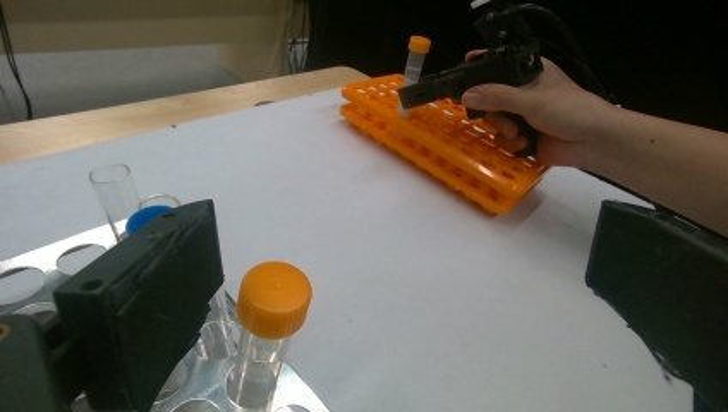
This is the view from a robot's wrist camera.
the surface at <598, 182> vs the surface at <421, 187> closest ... the surface at <421, 187>
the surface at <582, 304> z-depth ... 31.5 centimeters
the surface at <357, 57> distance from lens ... 143.9 centimeters
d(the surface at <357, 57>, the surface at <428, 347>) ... 136.5 centimeters
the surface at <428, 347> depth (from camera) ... 25.1 centimeters
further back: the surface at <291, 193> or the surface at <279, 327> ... the surface at <291, 193>
